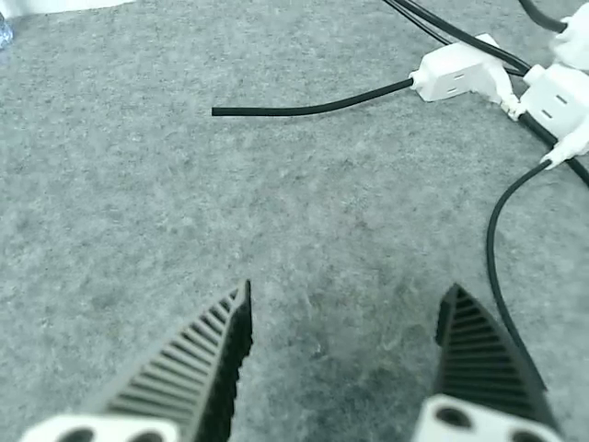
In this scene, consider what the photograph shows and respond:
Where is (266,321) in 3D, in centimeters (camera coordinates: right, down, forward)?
(-1.0, 4.8, 19.0)

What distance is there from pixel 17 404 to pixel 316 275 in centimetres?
13.9

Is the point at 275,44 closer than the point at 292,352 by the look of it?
No

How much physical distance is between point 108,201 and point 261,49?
0.140 m

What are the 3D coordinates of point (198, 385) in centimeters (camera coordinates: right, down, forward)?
(-1.8, 3.5, 8.6)

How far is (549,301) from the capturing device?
19.5cm

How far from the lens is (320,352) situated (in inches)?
7.29

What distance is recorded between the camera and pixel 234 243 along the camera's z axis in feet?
0.678

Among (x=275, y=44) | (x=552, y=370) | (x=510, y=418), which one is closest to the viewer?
(x=510, y=418)

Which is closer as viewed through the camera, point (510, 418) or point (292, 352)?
point (510, 418)

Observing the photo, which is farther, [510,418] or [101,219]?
[101,219]

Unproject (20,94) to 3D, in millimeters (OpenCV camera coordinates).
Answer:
(-167, -77, 263)

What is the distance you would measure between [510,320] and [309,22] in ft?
0.726

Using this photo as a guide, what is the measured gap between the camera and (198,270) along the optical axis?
0.201 meters

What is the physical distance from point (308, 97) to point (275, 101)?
0.067ft

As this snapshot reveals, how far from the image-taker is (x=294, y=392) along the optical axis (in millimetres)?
178

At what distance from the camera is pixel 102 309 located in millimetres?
193

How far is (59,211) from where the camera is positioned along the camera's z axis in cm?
21.8

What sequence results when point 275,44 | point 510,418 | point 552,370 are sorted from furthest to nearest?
point 275,44, point 552,370, point 510,418

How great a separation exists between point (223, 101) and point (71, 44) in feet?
0.390

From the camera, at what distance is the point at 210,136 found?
238 mm

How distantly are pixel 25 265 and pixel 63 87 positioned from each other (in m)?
0.123

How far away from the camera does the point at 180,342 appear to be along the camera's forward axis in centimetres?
9.8
